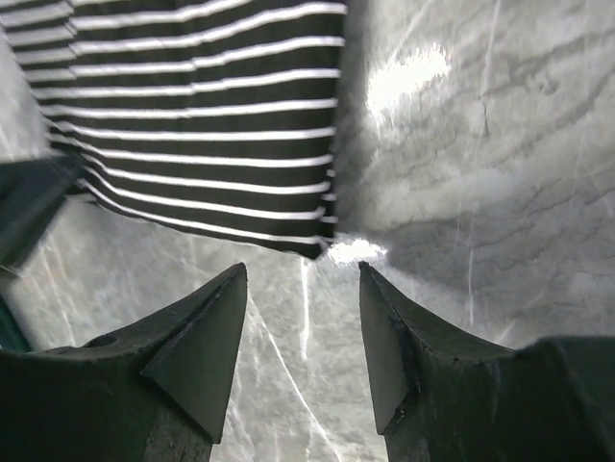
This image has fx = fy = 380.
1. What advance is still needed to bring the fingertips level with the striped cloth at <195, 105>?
around 7.5 cm
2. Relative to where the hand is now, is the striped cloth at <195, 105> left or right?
left
